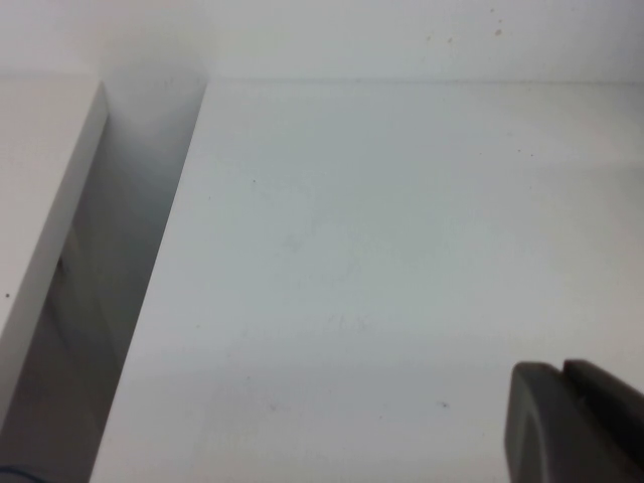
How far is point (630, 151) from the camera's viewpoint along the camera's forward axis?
511mm

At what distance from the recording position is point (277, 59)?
584mm

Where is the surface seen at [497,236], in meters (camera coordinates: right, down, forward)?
(0.126, -0.009, 0.427)

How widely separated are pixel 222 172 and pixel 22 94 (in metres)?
0.239

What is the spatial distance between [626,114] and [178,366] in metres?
0.465

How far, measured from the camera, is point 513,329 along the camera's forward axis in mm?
358

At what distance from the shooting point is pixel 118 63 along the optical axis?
585mm

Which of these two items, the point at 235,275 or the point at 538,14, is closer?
the point at 235,275

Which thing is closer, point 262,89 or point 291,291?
point 291,291

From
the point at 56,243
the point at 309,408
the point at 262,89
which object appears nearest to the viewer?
the point at 309,408

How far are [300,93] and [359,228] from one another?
0.711ft

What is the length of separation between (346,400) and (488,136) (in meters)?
0.310

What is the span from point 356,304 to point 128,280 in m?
0.464

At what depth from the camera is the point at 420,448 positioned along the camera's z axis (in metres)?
0.297

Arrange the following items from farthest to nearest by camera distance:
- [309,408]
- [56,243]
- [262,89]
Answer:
[262,89] > [56,243] > [309,408]

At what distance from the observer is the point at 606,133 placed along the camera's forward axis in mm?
535

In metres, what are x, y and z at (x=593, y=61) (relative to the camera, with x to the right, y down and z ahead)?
(0.268, -0.183, 0.597)

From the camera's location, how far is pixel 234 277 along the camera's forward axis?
1.280 feet

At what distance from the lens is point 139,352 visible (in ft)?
1.115

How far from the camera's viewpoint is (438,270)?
39.9 centimetres

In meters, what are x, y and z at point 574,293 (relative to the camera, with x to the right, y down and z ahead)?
(0.160, 0.027, 0.382)

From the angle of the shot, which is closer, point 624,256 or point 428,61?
point 624,256

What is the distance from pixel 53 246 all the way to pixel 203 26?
0.830ft
